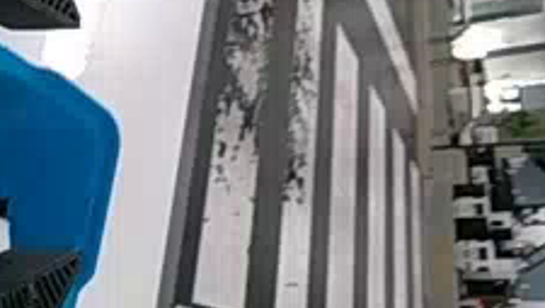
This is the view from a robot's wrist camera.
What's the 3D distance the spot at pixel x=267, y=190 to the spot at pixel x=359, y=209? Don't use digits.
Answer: One hundred sixty-five centimetres.
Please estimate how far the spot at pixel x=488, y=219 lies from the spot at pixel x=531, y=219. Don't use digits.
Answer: Sixty-eight centimetres.
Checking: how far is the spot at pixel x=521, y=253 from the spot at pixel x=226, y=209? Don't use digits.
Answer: Eight hundred thirteen centimetres.
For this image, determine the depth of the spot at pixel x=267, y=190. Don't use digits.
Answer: Two hundred sixty centimetres.
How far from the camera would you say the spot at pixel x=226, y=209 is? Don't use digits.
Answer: Two hundred twenty-one centimetres.
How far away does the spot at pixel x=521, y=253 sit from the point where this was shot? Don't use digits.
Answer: Eight hundred ninety-three centimetres.
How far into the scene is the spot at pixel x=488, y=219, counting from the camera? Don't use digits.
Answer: Eight hundred eighty-nine centimetres.
